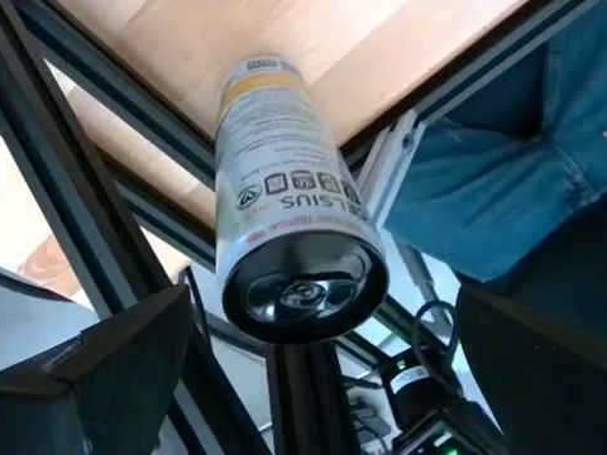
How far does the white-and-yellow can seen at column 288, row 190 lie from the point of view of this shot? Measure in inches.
5.3 in.

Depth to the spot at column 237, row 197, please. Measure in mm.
142 mm.

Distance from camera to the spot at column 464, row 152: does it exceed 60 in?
Nope.

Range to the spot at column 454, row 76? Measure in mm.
258 mm.

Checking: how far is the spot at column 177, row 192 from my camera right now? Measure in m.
0.266 m.

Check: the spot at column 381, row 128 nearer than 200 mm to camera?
Nope.

